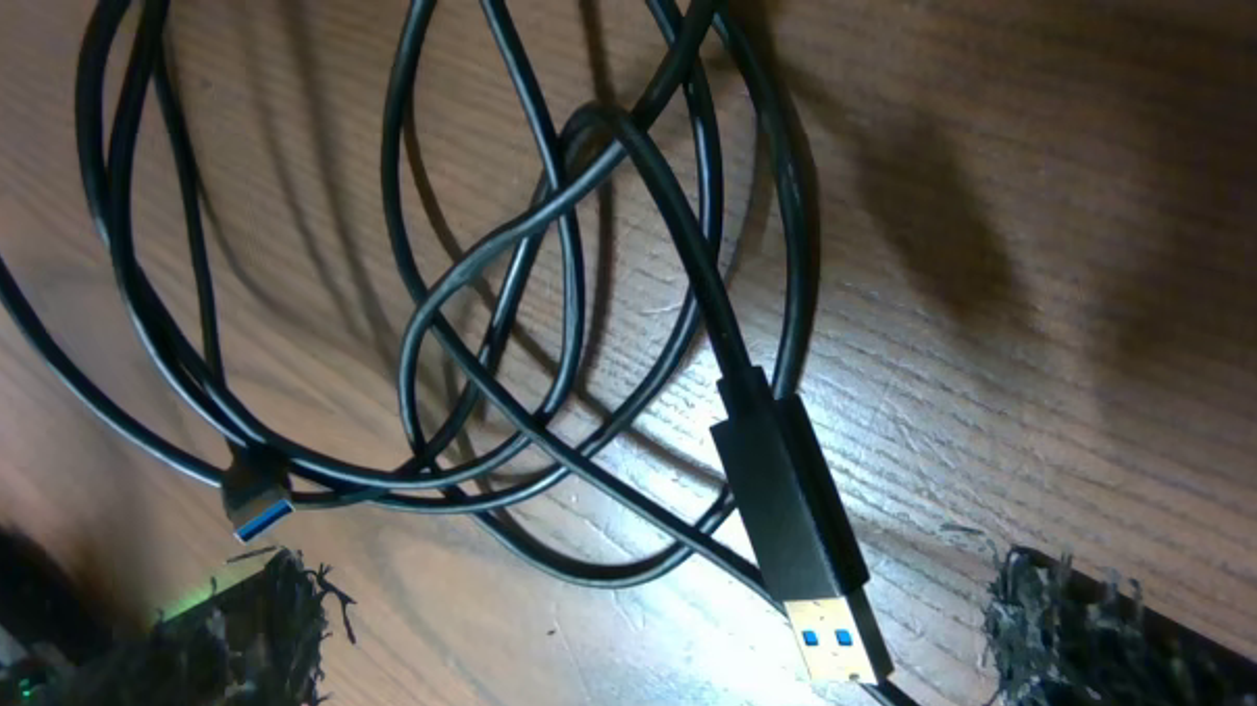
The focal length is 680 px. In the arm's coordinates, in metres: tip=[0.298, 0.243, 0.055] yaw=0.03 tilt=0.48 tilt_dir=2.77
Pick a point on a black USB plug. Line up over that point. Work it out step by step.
Black USB plug: pixel (798, 527)
Spot straight below the gripper: (764, 464)
Offset right in the image ~ 0.017 m
Offset up in the image ~ 0.008 m, after correcting for the viewing angle (in raw pixels, the point is below the landing spot)
Image right, in the arm's axes = (cos(yaw), sin(yaw)) = (cos(0.03), sin(0.03)) = (1.000, 0.030)
Image up, in the arm's axes = (-sin(yaw), cos(yaw)) = (-0.030, 1.000)
Move = offset right * image right + offset up * image up = 0.017 * (1.000, 0.030) + 0.008 * (-0.030, 1.000) = (0.017, 0.009) m
Target = tip + move = (0.298, 0.243) + (0.017, 0.009) = (0.315, 0.252) m
Length of the move = sqrt(0.017**2 + 0.009**2) = 0.019 m
Lined up before moving (within 0.02 m)? 0.019 < 0.02, so yes
